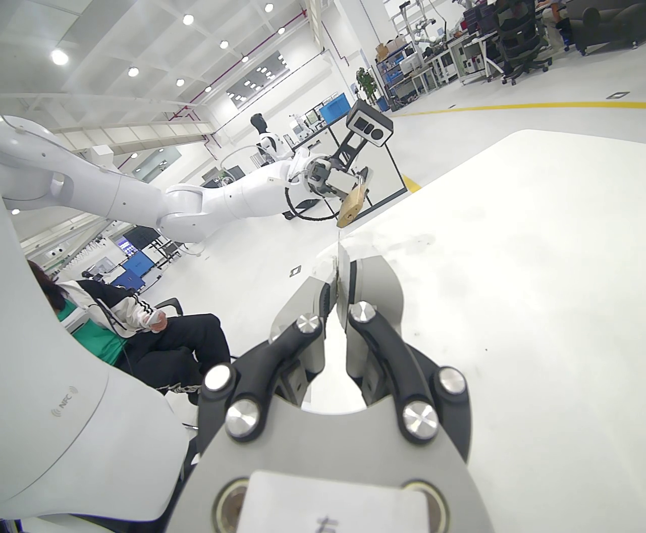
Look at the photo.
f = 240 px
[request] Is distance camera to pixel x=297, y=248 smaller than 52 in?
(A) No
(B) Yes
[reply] A
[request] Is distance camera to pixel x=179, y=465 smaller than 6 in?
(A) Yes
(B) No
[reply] B
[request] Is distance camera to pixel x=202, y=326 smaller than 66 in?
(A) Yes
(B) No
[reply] A
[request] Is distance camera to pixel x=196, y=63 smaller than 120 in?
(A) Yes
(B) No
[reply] B
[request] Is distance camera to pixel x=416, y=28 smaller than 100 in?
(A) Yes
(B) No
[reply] B
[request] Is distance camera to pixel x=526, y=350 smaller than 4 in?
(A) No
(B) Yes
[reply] A
